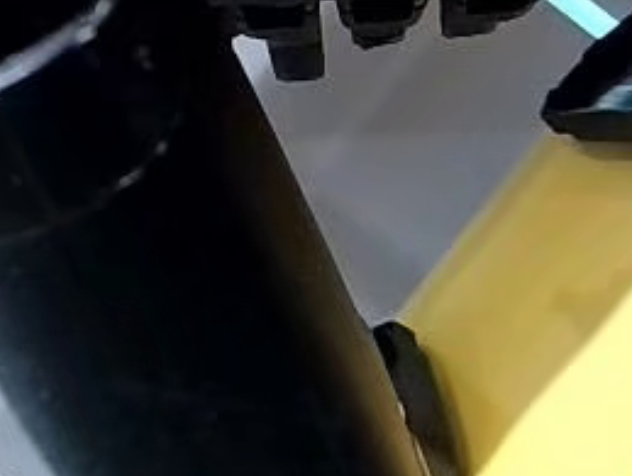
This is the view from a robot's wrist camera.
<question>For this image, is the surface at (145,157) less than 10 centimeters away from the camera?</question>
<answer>Yep</answer>
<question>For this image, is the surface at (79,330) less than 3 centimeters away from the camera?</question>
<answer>Nope</answer>
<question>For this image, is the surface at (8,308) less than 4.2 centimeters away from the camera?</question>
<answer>Nope</answer>
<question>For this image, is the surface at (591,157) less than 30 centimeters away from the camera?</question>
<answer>Nope</answer>
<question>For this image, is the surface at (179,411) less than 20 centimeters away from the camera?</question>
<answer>Yep</answer>
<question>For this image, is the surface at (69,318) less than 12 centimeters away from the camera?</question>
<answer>Yep</answer>
